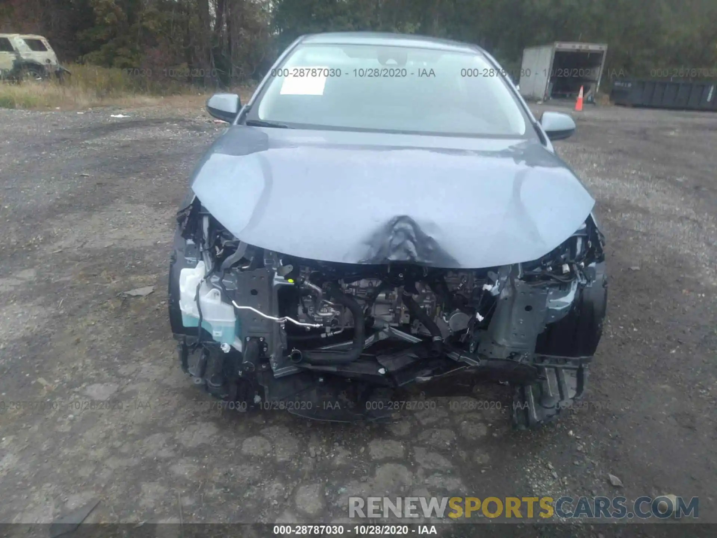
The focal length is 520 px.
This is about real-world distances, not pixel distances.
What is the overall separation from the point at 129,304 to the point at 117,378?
0.79 metres

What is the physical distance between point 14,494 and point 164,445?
0.58 meters

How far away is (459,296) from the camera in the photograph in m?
2.20

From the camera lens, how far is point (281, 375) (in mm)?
2262

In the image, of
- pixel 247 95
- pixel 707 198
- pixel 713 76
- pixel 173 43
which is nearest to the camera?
pixel 707 198

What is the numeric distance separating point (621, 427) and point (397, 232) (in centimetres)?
167

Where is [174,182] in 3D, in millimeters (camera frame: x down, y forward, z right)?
(-990, 5961, -2119)

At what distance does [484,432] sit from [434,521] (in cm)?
60

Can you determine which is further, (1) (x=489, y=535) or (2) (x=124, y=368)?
(2) (x=124, y=368)

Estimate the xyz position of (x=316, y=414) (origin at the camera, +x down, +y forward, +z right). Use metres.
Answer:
(0.66, 2.36, -0.19)

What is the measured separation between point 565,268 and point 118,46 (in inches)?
1012

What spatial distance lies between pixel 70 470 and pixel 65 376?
74cm

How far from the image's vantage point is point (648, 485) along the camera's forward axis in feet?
7.57

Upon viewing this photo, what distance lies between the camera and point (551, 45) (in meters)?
20.2

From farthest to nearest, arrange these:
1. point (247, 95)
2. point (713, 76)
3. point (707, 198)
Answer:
point (713, 76) > point (247, 95) > point (707, 198)

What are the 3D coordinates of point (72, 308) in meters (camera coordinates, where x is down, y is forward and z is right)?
(0.26, 3.41, -1.88)

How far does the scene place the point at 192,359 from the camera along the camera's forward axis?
2396 mm

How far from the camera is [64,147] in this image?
7.25m

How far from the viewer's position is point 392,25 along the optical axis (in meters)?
28.3

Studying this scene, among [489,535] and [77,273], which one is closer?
[489,535]

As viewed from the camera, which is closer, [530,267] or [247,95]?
[530,267]

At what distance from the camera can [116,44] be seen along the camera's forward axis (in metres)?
23.0

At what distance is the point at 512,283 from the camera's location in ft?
6.75
